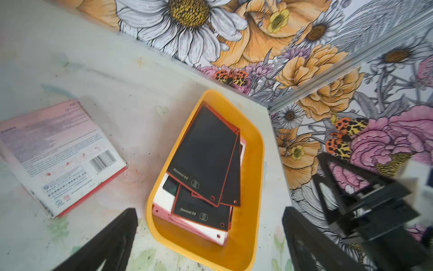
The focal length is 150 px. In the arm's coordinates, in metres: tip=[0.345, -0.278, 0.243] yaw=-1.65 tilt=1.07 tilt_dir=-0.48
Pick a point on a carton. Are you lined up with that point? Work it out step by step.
Carton: at (58, 157)
Going straight down, the gripper lands at: (143, 215)
Offset right in the picture: about -0.119 m
Offset up in the picture: about 0.066 m
Picture right, in the arm's axes = (cos(yaw), sin(yaw)) = (cos(-1.65), sin(-1.65)) = (-0.079, -0.997)
Picture up, in the arm's axes = (-sin(yaw), cos(yaw)) = (0.997, -0.079)
Move = offset right * picture right + offset up * picture up = -0.119 * (-0.079, -0.997) + 0.066 * (0.997, -0.079) = (0.075, 0.113) m
Target = tip + move = (0.345, -0.278) + (0.075, 0.113) = (0.420, -0.165) m
Length of the move = sqrt(0.075^2 + 0.113^2) = 0.136 m
Lined up (within 0.02 m)? 0.136 >= 0.02, so no
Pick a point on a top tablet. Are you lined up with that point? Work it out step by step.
Top tablet: at (206, 152)
Going straight down, the gripper lands at: (143, 215)
Offset right in the picture: about 0.140 m
Offset up in the picture: about 0.132 m
Picture right, in the arm's axes = (cos(yaw), sin(yaw)) = (cos(-1.65), sin(-1.65)) = (-0.079, -0.997)
Picture up, in the arm's axes = (-sin(yaw), cos(yaw)) = (0.997, -0.079)
Move = offset right * picture right + offset up * picture up = 0.140 * (-0.079, -0.997) + 0.132 * (0.997, -0.079) = (0.121, -0.150) m
Target = tip + move = (0.345, -0.278) + (0.121, -0.150) = (0.466, -0.428) m
Length of the move = sqrt(0.121^2 + (-0.150)^2) = 0.193 m
Lined up (within 0.02 m)? 0.193 >= 0.02, so no
